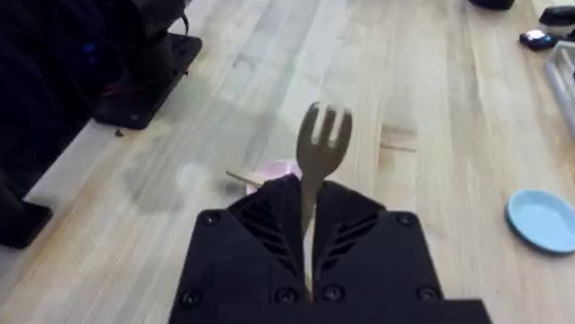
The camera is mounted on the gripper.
| the spot at (71, 190) distance from viewpoint | 420 millimeters |
| Euclidean distance the spot at (298, 30) to the spot at (88, 1) | 859 millimeters |
| proximity winner the spot at (307, 172) vs the spot at (298, 30) | the spot at (307, 172) |
| the spot at (88, 1)/the spot at (468, 154) farther from lens | the spot at (88, 1) |
| the spot at (422, 31) observed depth | 666 millimeters |
| depth of the spot at (424, 265) | 124 millimeters |
